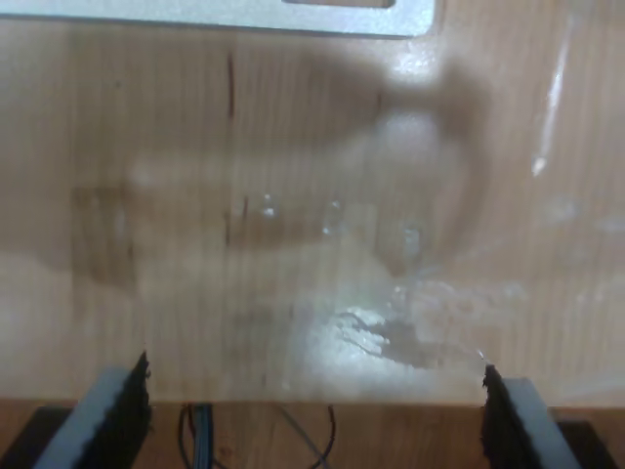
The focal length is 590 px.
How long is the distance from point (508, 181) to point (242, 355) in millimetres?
95

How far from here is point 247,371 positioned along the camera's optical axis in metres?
0.183

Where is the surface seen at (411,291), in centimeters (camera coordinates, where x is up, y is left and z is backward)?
(-1.8, -2.8, -18.2)

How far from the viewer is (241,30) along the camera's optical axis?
0.158 meters

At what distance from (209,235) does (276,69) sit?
0.050 m

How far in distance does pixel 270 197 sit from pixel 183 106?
0.113 ft

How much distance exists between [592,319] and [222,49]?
0.458ft

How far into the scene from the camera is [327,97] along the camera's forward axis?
0.165m

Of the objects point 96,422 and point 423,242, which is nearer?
point 96,422

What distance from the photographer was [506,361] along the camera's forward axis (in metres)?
0.191

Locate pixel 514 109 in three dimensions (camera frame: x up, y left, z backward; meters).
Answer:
(0.035, -0.056, -0.171)

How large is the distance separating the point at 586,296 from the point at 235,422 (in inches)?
4.68

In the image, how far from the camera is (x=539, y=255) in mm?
183

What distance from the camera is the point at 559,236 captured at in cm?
18.3

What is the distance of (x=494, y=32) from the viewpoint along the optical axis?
0.165 metres

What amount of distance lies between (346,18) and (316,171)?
0.042 m

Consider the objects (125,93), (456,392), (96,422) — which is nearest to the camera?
(96,422)

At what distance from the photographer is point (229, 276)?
17.5 centimetres

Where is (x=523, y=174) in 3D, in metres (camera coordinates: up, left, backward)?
(0.017, -0.060, -0.176)

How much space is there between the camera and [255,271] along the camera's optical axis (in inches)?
6.91

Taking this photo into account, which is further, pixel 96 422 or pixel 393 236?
pixel 393 236

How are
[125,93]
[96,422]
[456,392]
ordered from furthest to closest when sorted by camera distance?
1. [456,392]
2. [125,93]
3. [96,422]

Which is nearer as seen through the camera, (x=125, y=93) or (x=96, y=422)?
(x=96, y=422)
